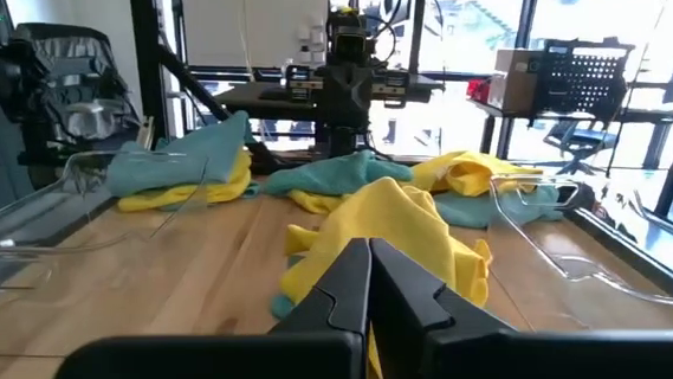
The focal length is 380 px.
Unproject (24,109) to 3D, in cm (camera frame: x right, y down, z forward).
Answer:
(-60.2, -15.4, 73.1)

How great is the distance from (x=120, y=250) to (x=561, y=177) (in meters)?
0.678

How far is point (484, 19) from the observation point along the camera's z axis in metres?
3.009

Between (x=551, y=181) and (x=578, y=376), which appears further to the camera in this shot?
(x=551, y=181)

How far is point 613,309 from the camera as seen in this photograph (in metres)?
0.402

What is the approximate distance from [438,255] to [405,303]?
0.247 metres

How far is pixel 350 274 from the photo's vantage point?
0.081 meters

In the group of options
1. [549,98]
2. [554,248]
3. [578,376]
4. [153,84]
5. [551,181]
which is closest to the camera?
[578,376]

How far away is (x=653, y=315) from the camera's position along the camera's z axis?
393 mm

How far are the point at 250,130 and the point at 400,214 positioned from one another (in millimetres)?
462

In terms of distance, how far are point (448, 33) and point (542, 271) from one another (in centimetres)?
297.8

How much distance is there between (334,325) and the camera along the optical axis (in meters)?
0.061

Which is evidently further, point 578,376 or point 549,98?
point 549,98

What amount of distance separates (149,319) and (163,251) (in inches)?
5.15

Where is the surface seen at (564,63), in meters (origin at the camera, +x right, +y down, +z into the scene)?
(1.048, -0.579, 1.754)

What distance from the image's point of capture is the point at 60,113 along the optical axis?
2.545 ft

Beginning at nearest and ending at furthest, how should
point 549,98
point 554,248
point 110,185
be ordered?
point 554,248 < point 110,185 < point 549,98

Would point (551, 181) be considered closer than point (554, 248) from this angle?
No

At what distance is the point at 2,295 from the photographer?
378mm

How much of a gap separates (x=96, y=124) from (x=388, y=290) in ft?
8.233

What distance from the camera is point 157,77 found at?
0.695 m

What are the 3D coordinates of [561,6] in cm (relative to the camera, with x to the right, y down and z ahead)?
(174.3, -142.0, 295.8)

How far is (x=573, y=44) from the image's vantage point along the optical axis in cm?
172.5
